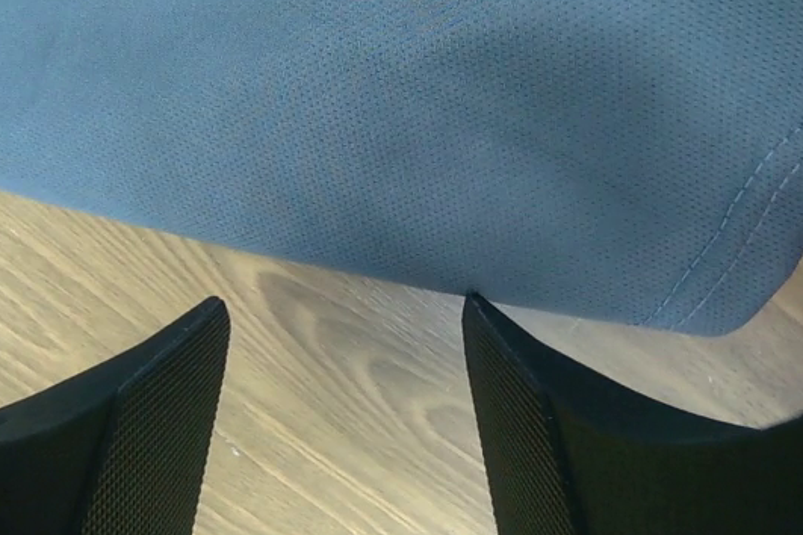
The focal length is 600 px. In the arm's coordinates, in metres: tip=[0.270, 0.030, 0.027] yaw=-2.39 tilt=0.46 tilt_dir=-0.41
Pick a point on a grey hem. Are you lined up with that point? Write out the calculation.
Grey hem: pixel (377, 256)
Where the gripper would land: (354, 277)
Gap right in the picture ≈ 0.007 m
Gap up in the picture ≈ 0.010 m
Picture right, in the arm's axes = (cos(yaw), sin(yaw)) = (cos(-2.39), sin(-2.39)) = (-0.731, -0.683)
Picture up, in the arm's axes = (-sin(yaw), cos(yaw)) = (0.683, -0.731)
Move = gap right * picture right + gap up * picture up = 0.007 * (-0.731, -0.683) + 0.010 * (0.683, -0.731) = (0.002, -0.012) m
New position = tip + move = (0.270, 0.030) + (0.002, -0.012) = (0.272, 0.018) m
Length of the move = sqrt(0.002^2 + (-0.012)^2) = 0.012 m
Lined up (within 0.02 m)? 0.012 < 0.02, so yes
